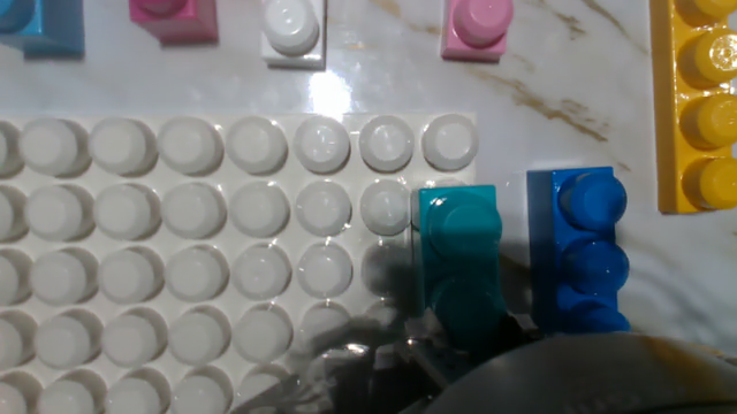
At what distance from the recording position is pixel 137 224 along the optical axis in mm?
254

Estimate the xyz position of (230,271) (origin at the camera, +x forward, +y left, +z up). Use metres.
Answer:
(0.268, 0.074, -0.032)

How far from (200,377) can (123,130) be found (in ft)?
0.415

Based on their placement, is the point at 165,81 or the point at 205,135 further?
the point at 165,81

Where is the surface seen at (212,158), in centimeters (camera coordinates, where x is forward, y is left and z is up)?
(25.5, 8.0, 2.6)

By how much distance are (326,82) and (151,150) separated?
9.7cm

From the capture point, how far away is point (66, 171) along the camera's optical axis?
0.252m

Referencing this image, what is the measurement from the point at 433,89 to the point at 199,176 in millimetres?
133

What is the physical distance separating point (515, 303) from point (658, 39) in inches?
6.52

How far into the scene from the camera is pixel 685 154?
279 mm

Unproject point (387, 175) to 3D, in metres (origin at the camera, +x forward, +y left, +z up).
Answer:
(0.266, -0.006, 0.018)

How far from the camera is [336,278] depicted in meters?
0.260

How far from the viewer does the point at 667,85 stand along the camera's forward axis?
28.3 cm

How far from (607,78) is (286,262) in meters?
0.204

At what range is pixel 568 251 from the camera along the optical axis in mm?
256

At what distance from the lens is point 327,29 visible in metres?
0.284

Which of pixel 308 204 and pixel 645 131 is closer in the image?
pixel 308 204

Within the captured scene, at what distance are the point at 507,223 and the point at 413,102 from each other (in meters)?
0.086

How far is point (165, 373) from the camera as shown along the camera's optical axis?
26.9cm

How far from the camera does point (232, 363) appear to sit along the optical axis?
10.64 inches

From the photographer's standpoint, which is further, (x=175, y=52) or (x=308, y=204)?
(x=175, y=52)
